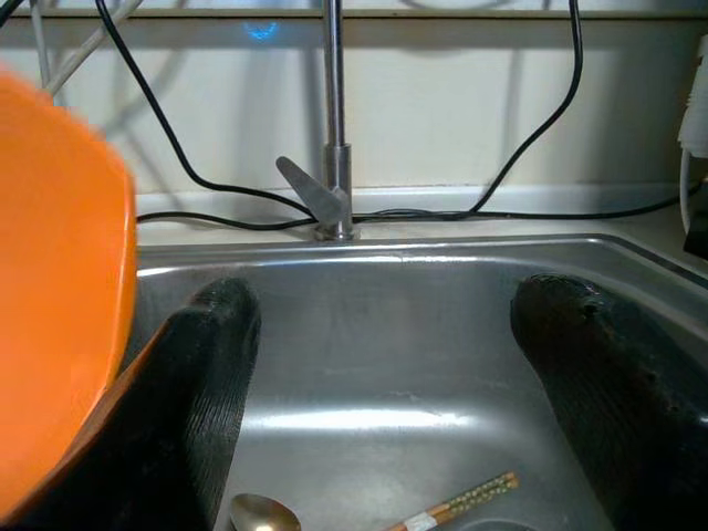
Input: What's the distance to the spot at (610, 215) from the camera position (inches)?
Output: Estimated at 19.3 inches.
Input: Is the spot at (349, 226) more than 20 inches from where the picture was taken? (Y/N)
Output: N.
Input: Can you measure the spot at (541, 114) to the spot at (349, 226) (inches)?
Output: I'd say 9.7 inches.
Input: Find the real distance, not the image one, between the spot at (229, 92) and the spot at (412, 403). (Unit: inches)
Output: About 14.4 inches.
